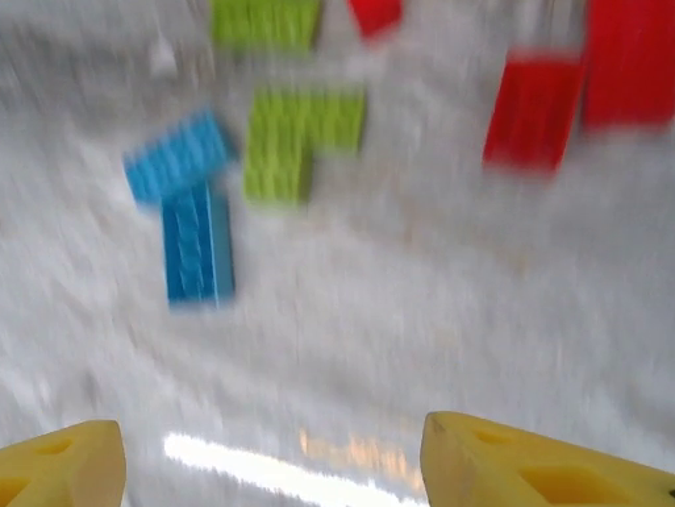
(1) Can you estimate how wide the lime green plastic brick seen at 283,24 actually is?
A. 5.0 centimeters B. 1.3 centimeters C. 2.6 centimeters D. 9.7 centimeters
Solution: C.
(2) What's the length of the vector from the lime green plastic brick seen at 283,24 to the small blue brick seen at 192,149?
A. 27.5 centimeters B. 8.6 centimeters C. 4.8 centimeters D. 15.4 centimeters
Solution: B.
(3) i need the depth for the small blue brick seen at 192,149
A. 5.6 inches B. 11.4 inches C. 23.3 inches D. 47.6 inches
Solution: B.
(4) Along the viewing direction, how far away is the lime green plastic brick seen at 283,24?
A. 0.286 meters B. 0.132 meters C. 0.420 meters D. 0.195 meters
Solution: A.
